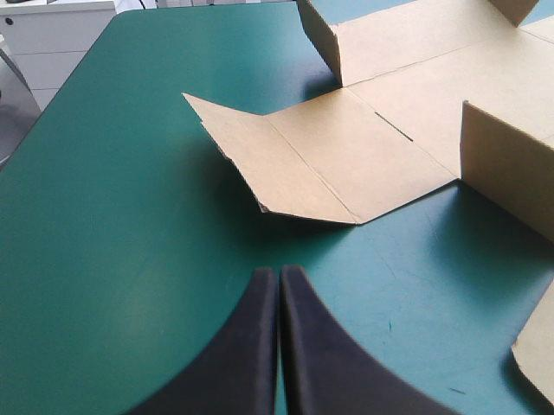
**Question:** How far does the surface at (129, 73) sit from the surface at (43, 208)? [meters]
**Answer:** The surface at (43, 208) and the surface at (129, 73) sit about 0.234 meters from each other.

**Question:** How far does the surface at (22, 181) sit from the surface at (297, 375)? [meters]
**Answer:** The surface at (297, 375) and the surface at (22, 181) sit about 0.416 meters from each other.

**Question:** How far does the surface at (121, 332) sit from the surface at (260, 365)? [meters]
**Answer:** The surface at (260, 365) and the surface at (121, 332) sit about 0.252 meters from each other.

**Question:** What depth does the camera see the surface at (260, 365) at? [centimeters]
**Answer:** From where the picture was taken, the surface at (260, 365) is about 7.1 centimeters away.

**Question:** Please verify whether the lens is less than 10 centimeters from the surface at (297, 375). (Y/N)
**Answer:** Y.

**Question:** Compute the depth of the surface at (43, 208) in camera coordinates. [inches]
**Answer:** The surface at (43, 208) sits 15.0 inches from the camera.

